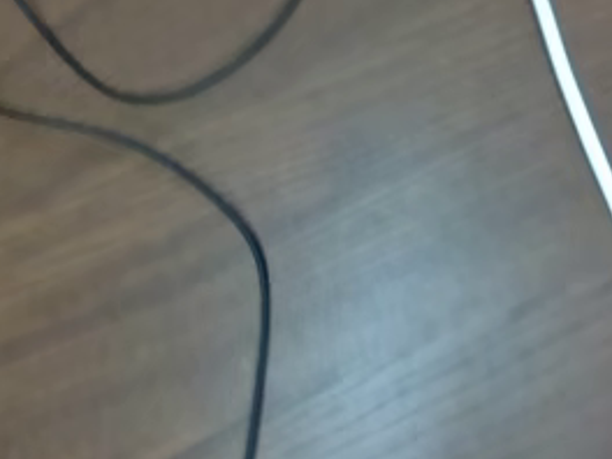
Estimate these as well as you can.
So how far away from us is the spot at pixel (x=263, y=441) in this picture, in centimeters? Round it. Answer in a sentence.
The distance between the lens and the spot at pixel (x=263, y=441) is 39 cm.
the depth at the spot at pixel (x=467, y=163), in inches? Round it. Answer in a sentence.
The camera sees the spot at pixel (x=467, y=163) at a depth of 16 in.
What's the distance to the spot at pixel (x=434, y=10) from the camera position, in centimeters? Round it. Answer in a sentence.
In this image, the depth of the spot at pixel (x=434, y=10) is roughly 43 cm.
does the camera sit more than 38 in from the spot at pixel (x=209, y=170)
No
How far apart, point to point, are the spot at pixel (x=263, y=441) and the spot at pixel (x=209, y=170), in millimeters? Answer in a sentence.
The real-world distance between the spot at pixel (x=263, y=441) and the spot at pixel (x=209, y=170) is approximately 155 mm.
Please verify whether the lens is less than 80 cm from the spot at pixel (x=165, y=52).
Yes
